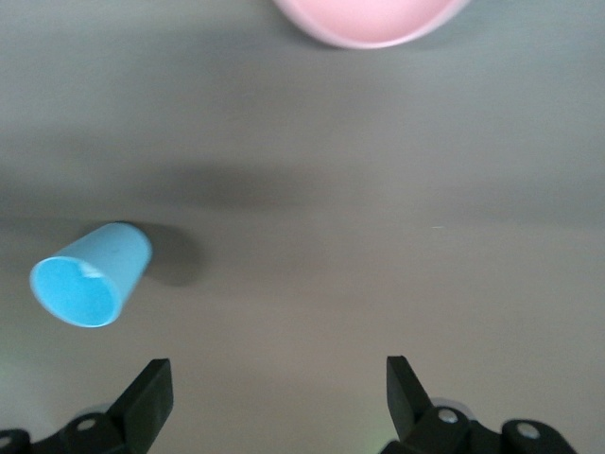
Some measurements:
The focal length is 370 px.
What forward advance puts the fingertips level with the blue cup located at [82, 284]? around 0.188 m
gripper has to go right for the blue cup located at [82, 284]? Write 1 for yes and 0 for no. 0
